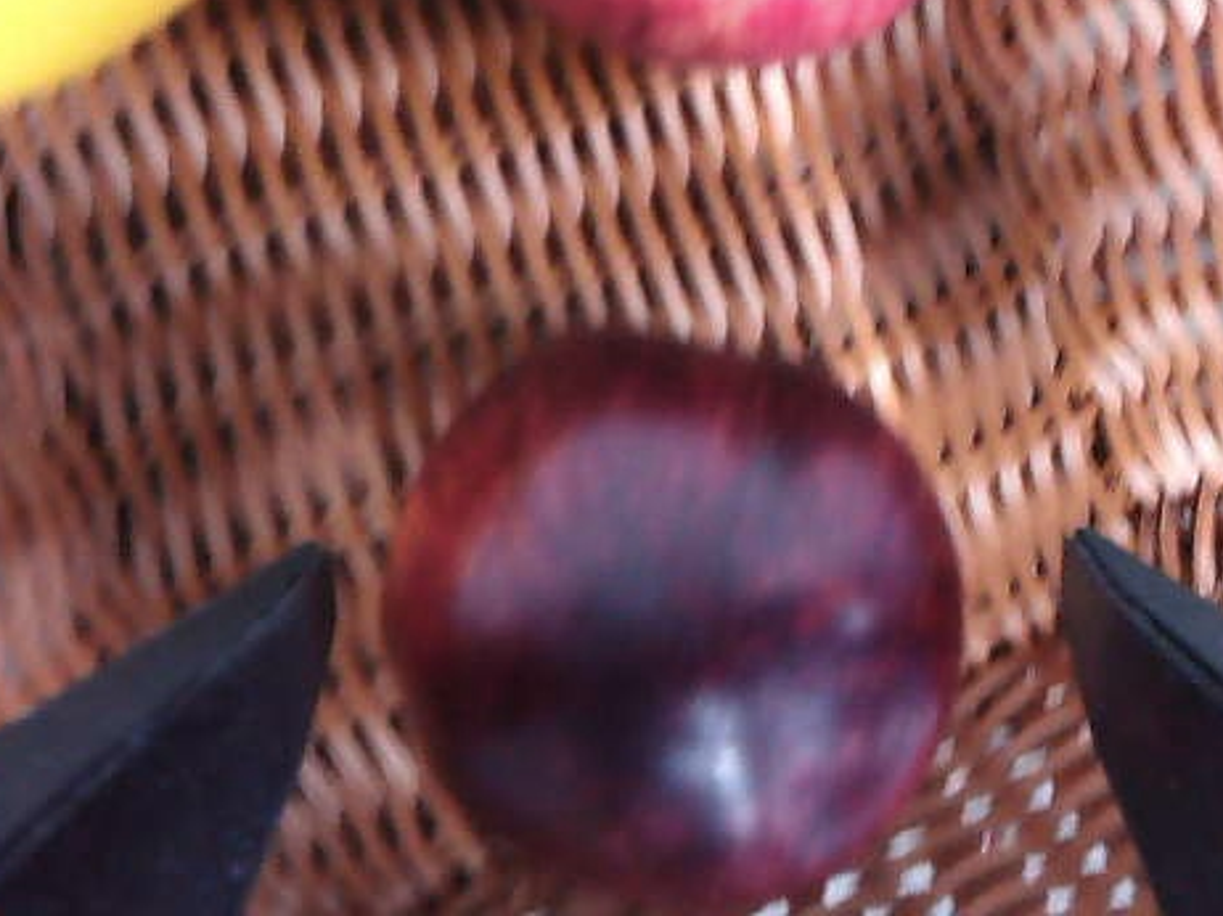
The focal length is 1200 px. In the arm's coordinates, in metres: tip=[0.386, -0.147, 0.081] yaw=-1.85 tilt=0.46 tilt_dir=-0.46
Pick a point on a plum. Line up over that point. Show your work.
Plum: at (679, 620)
Going straight down, the gripper lands at: (712, 571)
Offset right in the picture ≈ -0.004 m
Offset up in the picture ≈ -0.001 m
Picture right, in the arm's axes = (cos(yaw), sin(yaw)) = (cos(-1.85), sin(-1.85)) = (-0.276, -0.961)
Picture up, in the arm's axes = (-sin(yaw), cos(yaw)) = (0.961, -0.276)
Move = offset right × picture right + offset up × picture up = -0.004 × (-0.276, -0.961) + (-0.001) × (0.961, -0.276) = (0.000, 0.004) m
Target = tip + move = (0.386, -0.147) + (0.000, 0.004) = (0.386, -0.143) m
Distance to move = √(0.000² + 0.004²) = 0.004 m
Lined up before moving (within 0.02 m)? 0.004 < 0.02, so yes
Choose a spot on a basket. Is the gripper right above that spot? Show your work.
Basket: at (1213, 255)
Going straight down, the gripper lands at: (712, 571)
Offset right in the picture ≈ 0.064 m
Offset up in the picture ≈ 0.035 m
Picture right, in the arm's axes = (cos(yaw), sin(yaw)) = (cos(-1.85), sin(-1.85)) = (-0.276, -0.961)
Picture up, in the arm's axes = (-sin(yaw), cos(yaw)) = (0.961, -0.276)
Move = offset right × picture right + offset up × picture up = 0.064 × (-0.276, -0.961) + 0.035 × (0.961, -0.276) = (0.016, -0.071) m
Target = tip + move = (0.386, -0.147) + (0.016, -0.071) = (0.402, -0.218) m
Distance to move = √(0.016² + (-0.071)²) = 0.073 m
Lined up (within 0.02 m)? 0.073 ≥ 0.02, so no
